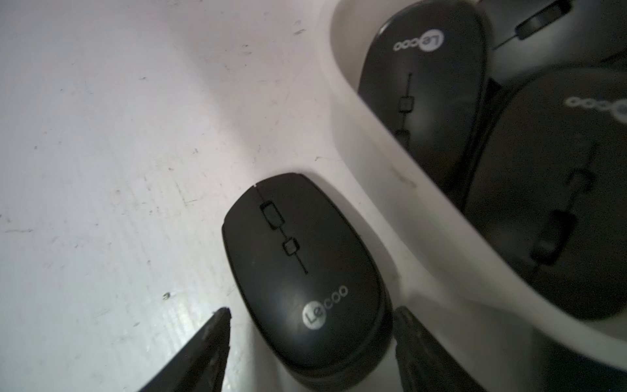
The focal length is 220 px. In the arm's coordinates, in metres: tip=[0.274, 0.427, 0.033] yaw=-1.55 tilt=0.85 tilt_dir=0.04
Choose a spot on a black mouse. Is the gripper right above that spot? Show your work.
Black mouse: pixel (305, 272)
Spot straight below the gripper: (313, 319)
Offset right in the image: about -0.004 m
Offset up in the image: about 0.017 m
Image right, in the arm's axes = (cos(yaw), sin(yaw)) = (cos(-1.55), sin(-1.55)) = (0.021, -1.000)
Image up, in the arm's axes = (-sin(yaw), cos(yaw)) = (1.000, 0.021)
Move = offset right * image right + offset up * image up = -0.004 * (0.021, -1.000) + 0.017 * (1.000, 0.021) = (0.017, 0.004) m
Target = tip + move = (0.274, 0.427) + (0.017, 0.004) = (0.291, 0.431) m
Distance to move = sqrt(0.017^2 + 0.004^2) = 0.017 m
Lined up (within 0.02 m)? 0.017 < 0.02, so yes
